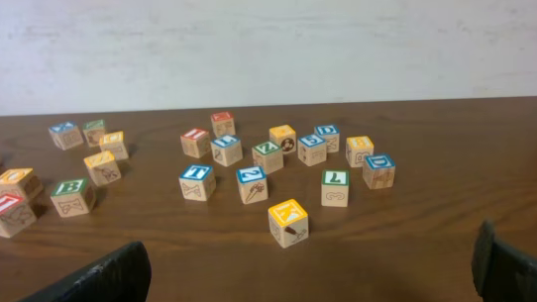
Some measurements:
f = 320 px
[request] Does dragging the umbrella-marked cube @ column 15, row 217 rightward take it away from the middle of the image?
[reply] no
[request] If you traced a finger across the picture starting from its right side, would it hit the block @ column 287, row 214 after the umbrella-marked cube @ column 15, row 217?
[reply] no
